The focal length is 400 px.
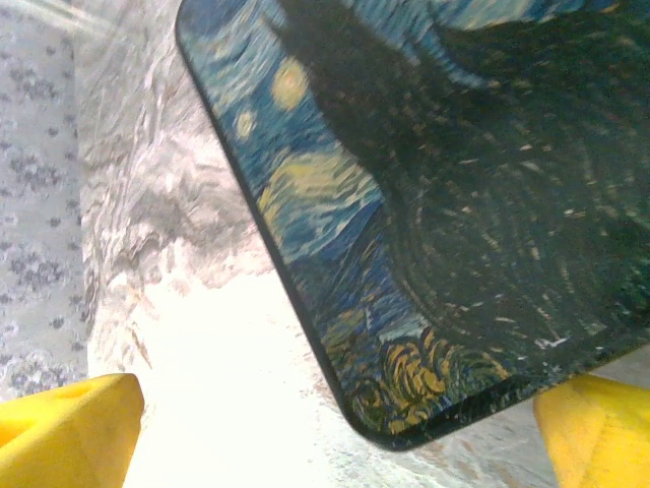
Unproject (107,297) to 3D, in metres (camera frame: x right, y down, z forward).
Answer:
(-0.214, 0.051, 0.380)

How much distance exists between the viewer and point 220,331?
267mm

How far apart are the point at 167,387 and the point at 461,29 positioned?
311 mm

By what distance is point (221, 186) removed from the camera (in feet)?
0.902

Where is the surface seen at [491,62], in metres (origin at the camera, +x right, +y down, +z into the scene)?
(0.033, -0.038, 0.082)

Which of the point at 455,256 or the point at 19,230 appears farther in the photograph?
the point at 19,230

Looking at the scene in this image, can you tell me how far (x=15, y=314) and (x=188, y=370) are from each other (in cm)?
24.7

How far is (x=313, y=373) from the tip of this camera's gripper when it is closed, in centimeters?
12.7

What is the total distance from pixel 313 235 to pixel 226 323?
17.8 centimetres

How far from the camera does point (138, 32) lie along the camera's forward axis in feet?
1.217

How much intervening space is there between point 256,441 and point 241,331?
66 mm

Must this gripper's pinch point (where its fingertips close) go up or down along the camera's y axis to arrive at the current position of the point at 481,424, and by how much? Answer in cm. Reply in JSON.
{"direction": "down", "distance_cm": 3.7}

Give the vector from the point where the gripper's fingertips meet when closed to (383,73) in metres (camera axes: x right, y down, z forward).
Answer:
(0.012, -0.077, 0.004)

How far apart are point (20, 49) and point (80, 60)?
8.7 centimetres

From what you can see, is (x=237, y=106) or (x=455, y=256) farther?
(x=237, y=106)

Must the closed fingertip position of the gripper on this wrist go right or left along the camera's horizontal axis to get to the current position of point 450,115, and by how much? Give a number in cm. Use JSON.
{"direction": "right", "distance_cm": 2.5}

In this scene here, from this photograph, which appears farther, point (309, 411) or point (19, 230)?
point (19, 230)

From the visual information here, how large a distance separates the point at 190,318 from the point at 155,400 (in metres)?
0.082

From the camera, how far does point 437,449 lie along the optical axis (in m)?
0.170

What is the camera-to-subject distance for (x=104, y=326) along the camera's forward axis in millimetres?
381

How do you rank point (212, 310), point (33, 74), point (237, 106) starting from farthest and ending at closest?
point (33, 74) > point (212, 310) > point (237, 106)

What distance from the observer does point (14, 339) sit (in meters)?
0.396

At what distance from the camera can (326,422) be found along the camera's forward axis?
208 millimetres

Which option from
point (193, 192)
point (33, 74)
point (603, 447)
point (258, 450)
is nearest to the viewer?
point (603, 447)

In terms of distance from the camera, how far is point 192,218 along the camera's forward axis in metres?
0.296

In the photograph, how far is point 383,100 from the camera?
0.316 ft

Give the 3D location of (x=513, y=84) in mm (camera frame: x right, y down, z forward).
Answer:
(37, -32, 79)
